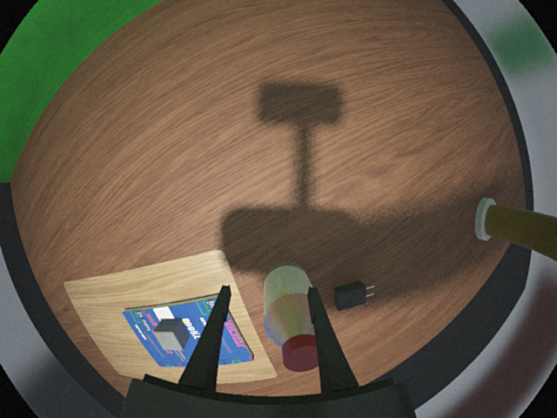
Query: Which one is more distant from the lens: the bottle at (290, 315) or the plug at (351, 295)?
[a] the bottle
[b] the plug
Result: [b] the plug
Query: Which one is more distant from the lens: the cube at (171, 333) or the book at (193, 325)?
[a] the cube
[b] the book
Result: [b] the book
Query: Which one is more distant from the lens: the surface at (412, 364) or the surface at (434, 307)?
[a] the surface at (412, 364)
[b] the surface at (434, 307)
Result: [a] the surface at (412, 364)
